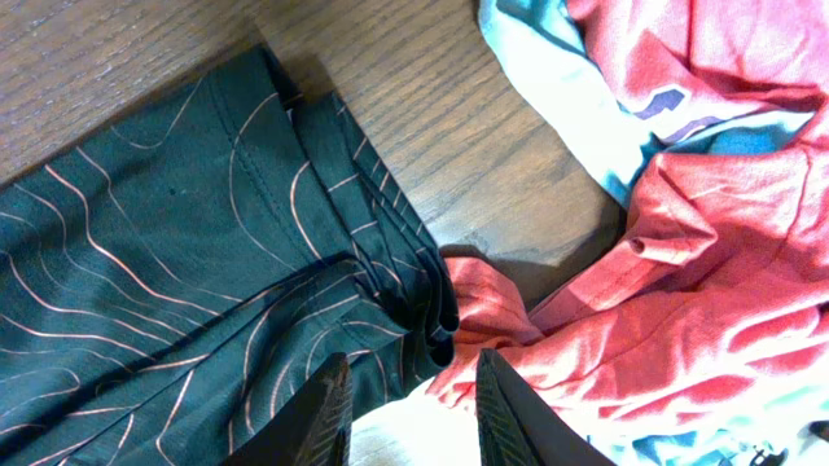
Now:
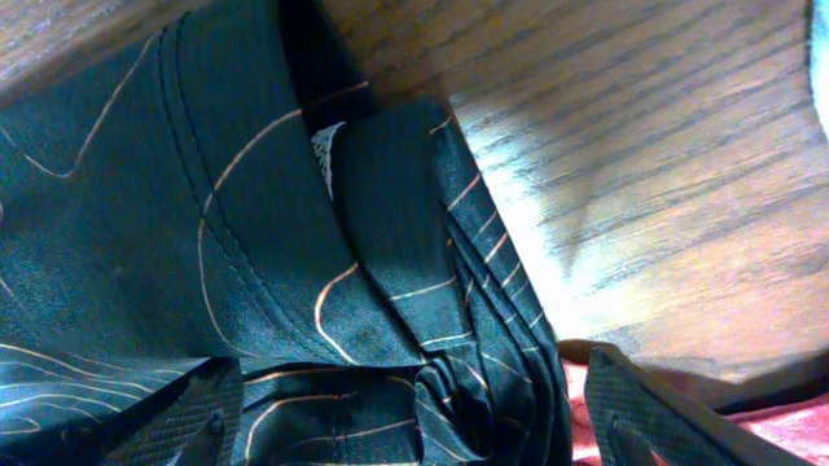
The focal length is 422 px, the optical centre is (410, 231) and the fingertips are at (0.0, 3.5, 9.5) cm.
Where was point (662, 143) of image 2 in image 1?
[453, 112]
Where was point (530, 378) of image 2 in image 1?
[425, 269]
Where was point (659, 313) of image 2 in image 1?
[491, 218]
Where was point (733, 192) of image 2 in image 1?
[499, 134]
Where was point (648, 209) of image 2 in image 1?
[460, 149]
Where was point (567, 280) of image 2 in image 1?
[431, 200]
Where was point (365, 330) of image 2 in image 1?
[318, 215]
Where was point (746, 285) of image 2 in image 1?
[530, 191]
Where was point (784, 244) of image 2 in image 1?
[538, 162]
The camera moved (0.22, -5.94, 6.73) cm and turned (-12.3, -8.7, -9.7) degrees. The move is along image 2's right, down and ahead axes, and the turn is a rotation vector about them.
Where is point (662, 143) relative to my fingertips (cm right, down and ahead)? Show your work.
In image 1: (453, 112)
Lens distortion: small
Corrected for the turn = (453, 112) rotated by (12.3, 8.7, 9.7) degrees = (557, 17)
Parallax in y = 17 - 143 = -126 px
Pixels from centre = 17 - 231 = -214 px
Depth = (focal length * move down - pixels from centre * move ahead) / parallax = (422 * (-5.94) - (-214) * 6.73) / (-126) = (-2506.68 - (-1440.22)) / (-126) = -1066.46 / (-126) = 8.5 cm
Right of the camera = (x - centre x) * depth / focal length = (662 - 410) * 8.5 / 422 = 5.1 cm
Down from the camera = (y - centre y) * depth / focal length = (143 - 231) * 8.5 / 422 = -1.8 cm
From the fingertips = (right, down, depth) - fingertips = (5.1, -1.8, 8.5) - (0.0, 3.5, 9.5) = (5.1, -5.3, -1.0) cm
Is that point where the fingertips would close? no
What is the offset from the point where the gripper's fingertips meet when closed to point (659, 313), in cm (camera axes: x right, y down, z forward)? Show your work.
In image 1: (491, 218)
Lens distortion: small
Corrected for the turn = (491, 218) rotated by (12.3, 8.7, 9.7) degrees = (572, 144)
Parallax in y = 144 - 313 = -169 px
Pixels from centre = 144 - 231 = -87 px
Depth = (focal length * move down - pixels from centre * move ahead) / parallax = (422 * (-5.94) - (-87) * 6.73) / (-169) = (-2506.68 - (-585.51)) / (-169) = -1921.17 / (-169) = 11.4 cm
Right of the camera = (x - centre x) * depth / focal length = (659 - 410) * 11.4 / 422 = 6.7 cm
Down from the camera = (y - centre y) * depth / focal length = (313 - 231) * 11.4 / 422 = 2.2 cm
From the fingertips = (right, down, depth) - fingertips = (6.7, 2.2, 11.4) - (0.0, 3.5, 9.5) = (6.7, -1.3, 1.9) cm
Is that point where the fingertips would close? no
